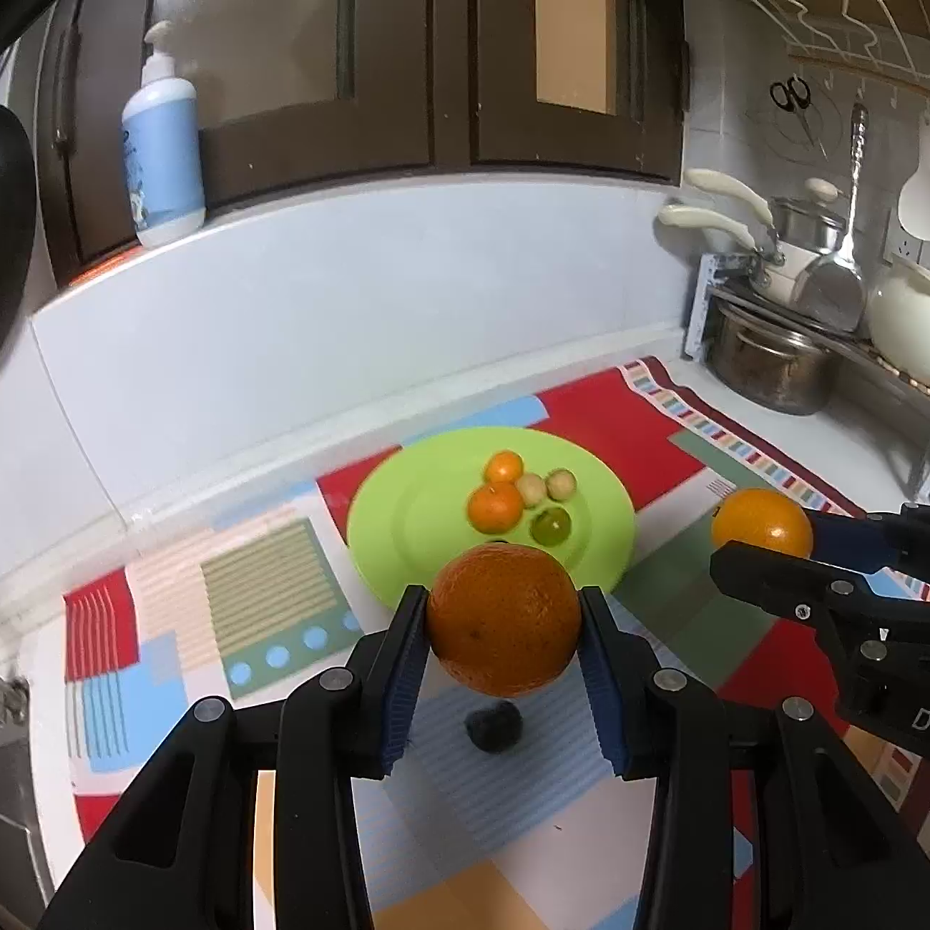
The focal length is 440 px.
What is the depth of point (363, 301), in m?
0.319
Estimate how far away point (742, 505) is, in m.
0.133
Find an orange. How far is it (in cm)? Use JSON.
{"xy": [505, 621], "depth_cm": 9.4}
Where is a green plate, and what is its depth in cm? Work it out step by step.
Location: (409, 524)
Edge pixels: (347, 525), (630, 501)
Size in the image = sqrt((630 - 347)^2 + (525 - 501)^2) = 284 px
Actual size: about 22.0 cm
Depth = focal length * actual size / size in the image = 440 * 22.0 / 284 = 34.1 cm
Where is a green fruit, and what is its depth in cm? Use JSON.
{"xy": [552, 524], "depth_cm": 31.0}
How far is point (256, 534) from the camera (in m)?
0.324
